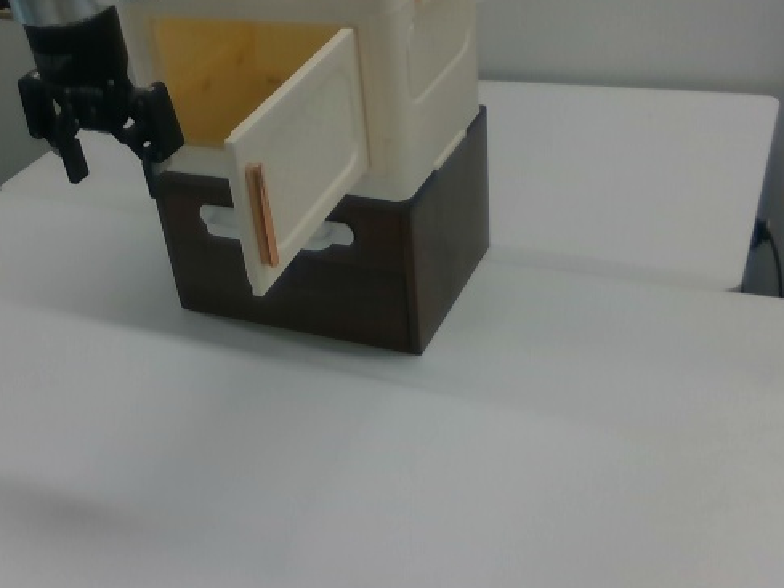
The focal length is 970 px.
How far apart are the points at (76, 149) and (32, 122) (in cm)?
4.5
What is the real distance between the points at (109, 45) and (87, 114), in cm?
7.3
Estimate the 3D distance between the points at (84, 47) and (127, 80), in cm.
5.2
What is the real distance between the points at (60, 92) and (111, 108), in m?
0.054
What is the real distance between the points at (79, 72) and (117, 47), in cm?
3.9
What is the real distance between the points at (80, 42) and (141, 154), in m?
0.108
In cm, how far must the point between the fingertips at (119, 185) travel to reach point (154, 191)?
5.1
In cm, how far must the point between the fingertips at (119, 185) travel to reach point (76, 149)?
5.2
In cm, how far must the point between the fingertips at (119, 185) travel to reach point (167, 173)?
5.9
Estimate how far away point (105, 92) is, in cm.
80.9
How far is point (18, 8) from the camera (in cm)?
75.6
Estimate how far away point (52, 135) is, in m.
0.879
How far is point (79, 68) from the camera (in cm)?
78.0
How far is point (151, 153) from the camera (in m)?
0.828
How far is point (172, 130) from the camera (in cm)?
82.5
